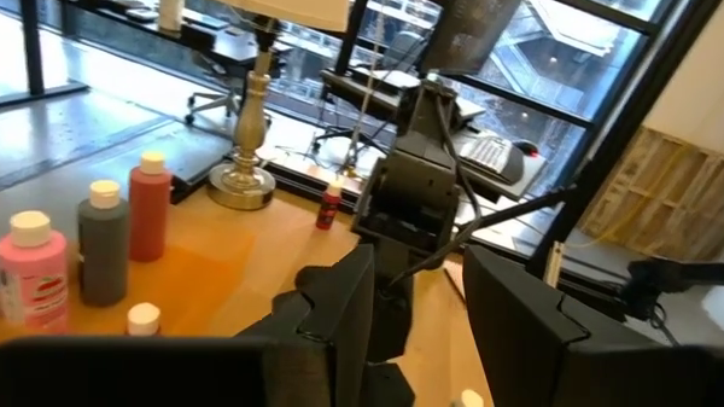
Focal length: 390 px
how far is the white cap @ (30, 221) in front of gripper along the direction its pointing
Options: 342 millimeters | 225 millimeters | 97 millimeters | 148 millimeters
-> 225 millimeters
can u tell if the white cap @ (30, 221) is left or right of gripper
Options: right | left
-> left
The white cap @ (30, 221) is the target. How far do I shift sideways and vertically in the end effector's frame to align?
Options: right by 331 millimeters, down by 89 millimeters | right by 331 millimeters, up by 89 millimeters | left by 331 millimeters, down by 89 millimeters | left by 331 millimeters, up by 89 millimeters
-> left by 331 millimeters, down by 89 millimeters
